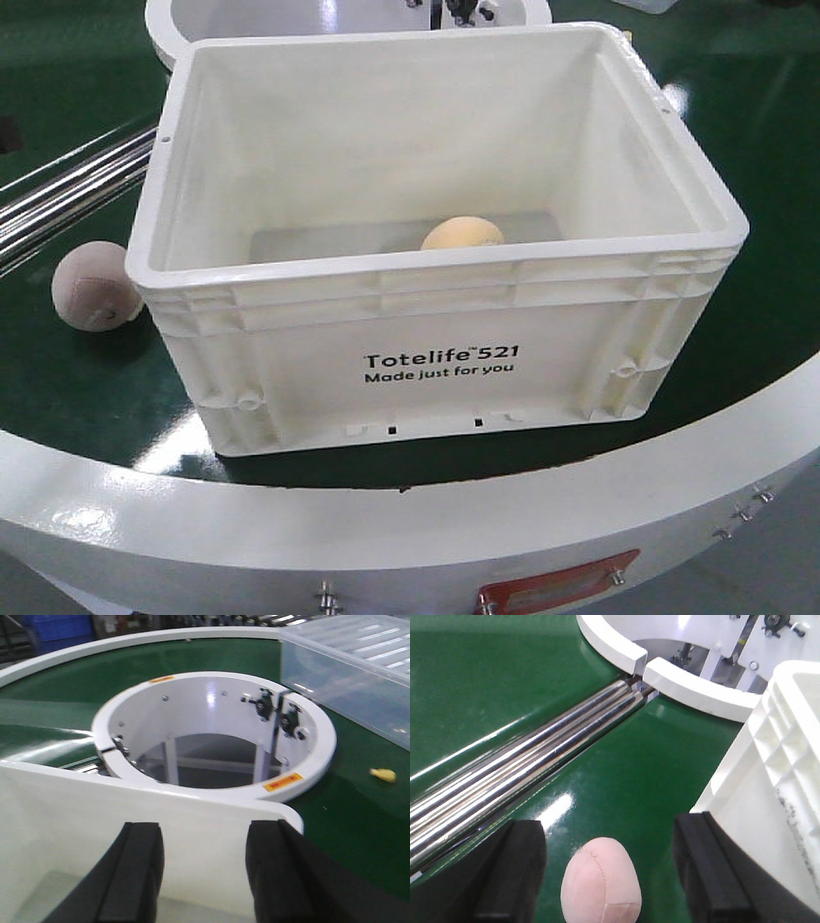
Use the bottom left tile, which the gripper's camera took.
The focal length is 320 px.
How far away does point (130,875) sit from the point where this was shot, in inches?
Around 3.5 in.
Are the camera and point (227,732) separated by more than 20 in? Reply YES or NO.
YES
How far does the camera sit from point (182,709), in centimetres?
Looks like 111.0 cm.
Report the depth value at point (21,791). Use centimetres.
About 43.2 cm.
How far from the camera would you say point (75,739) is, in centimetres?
Close to 88.4 cm.
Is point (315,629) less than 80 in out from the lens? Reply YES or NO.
YES
